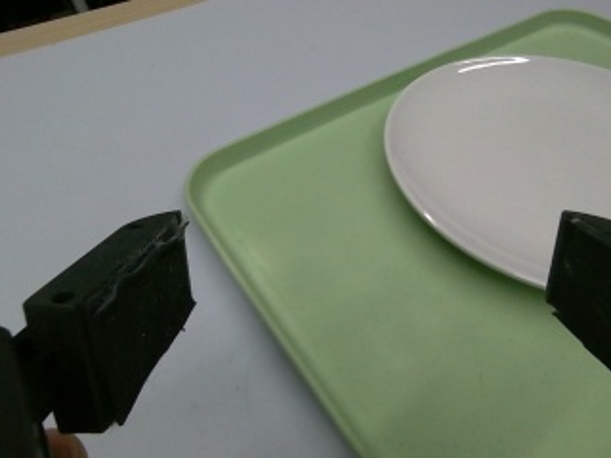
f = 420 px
Operator: From where this photo was taken, how far away is the point at (222, 67) in cm? Format: JSON
Robot: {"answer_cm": 33.5}
Operator: Tell me which of the point at (407, 29) and the point at (461, 92) sits nearer to the lens. Format: JSON
Robot: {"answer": "point at (461, 92)"}
Operator: How far does the camera sit from the point at (293, 124) in cm? Format: JSON
Robot: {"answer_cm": 26.7}
Operator: Relative to the camera, is the point at (90, 184) nearer than the point at (472, 289)? Format: JSON
Robot: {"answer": false}
Operator: Range to the point at (455, 315) in cm? Format: JSON
Robot: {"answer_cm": 18.5}
Operator: Based on this photo, what's the distance between the point at (407, 29) and the point at (472, 289) in cm? Format: JSON
Robot: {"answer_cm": 27.3}
